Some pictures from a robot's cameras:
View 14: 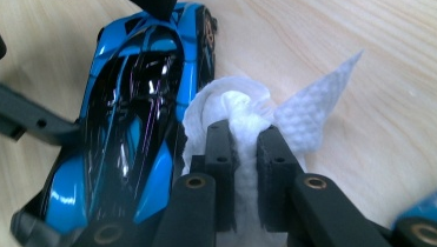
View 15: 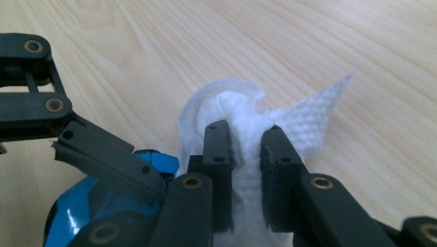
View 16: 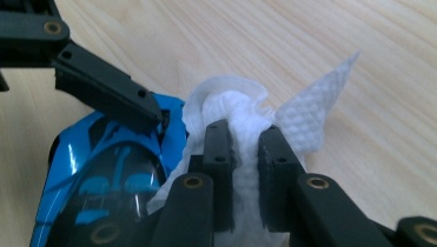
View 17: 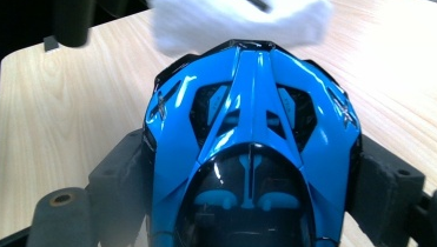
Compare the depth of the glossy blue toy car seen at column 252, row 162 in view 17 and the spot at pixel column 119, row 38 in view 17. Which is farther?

the spot at pixel column 119, row 38 in view 17

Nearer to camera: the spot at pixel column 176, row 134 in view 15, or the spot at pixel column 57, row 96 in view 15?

the spot at pixel column 57, row 96 in view 15

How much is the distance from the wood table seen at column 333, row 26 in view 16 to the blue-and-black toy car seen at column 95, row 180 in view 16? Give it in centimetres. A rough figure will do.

around 15 centimetres

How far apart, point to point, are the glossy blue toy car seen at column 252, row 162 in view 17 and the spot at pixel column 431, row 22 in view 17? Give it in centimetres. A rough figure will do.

around 42 centimetres

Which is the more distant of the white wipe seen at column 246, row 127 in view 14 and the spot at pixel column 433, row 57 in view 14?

the spot at pixel column 433, row 57 in view 14

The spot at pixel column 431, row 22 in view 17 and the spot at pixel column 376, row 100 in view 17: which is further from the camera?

the spot at pixel column 431, row 22 in view 17

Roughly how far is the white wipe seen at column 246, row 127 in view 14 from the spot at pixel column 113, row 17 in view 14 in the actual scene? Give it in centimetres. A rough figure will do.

around 17 centimetres

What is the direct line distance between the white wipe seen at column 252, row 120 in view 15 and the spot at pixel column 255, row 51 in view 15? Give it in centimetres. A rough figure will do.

around 10 centimetres

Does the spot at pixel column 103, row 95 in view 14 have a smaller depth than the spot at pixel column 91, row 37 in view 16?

yes

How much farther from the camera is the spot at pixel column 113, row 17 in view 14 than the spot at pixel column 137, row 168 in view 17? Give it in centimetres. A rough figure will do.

13 centimetres

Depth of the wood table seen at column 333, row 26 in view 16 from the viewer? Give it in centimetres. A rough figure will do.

around 15 centimetres

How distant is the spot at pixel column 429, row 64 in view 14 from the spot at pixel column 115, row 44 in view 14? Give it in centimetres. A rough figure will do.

around 16 centimetres

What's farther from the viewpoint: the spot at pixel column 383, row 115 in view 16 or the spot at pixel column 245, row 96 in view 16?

the spot at pixel column 383, row 115 in view 16

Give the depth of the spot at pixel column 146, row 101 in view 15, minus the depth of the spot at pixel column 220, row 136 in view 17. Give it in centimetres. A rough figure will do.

9 centimetres

